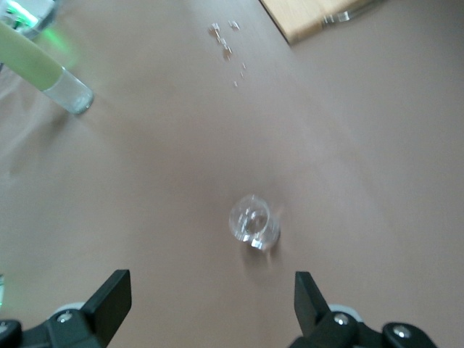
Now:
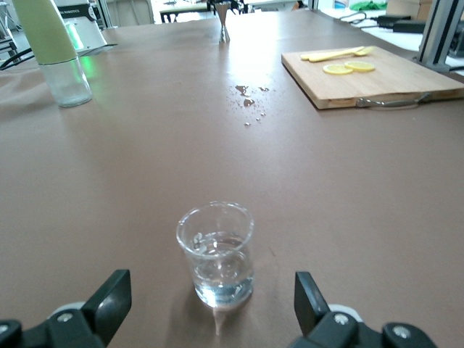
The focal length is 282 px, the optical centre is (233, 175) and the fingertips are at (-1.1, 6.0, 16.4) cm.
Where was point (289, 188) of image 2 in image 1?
[279, 148]
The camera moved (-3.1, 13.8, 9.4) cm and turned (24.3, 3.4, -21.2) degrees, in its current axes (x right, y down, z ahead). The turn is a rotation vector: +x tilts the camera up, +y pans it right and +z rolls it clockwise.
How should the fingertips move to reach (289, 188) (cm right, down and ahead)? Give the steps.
In image 1: (279, 148)
Lens distortion: small
Corrected for the turn = (279, 148) rotated by (-24.3, -3.4, 21.2) degrees = (248, 285)
Parallax in y = 285 - 188 = 97 px
Pixels from centre = 285 - 175 = 110 px
Depth = (focal length × move down - pixels from centre × move ahead) / parallax = (282 × 13.8 - 110 × 9.4) / 97 = (3891.6 - 1034) / 97 = 2857.6 / 97 = 29.5 cm
Right of the camera = (x - centre x) × depth / focal length = (289 - 233) × 29.5 / 282 = 5.9 cm
Down from the camera = (y - centre y) × depth / focal length = (188 - 175) × 29.5 / 282 = 1.4 cm
Offset = (right, down, depth) - fingertips = (5.9, 1.4, 29.5) - (-1.1, 6.0, 16.4) = (7.0, -4.6, 13.1) cm
Would closing now pinch that exact spot? no
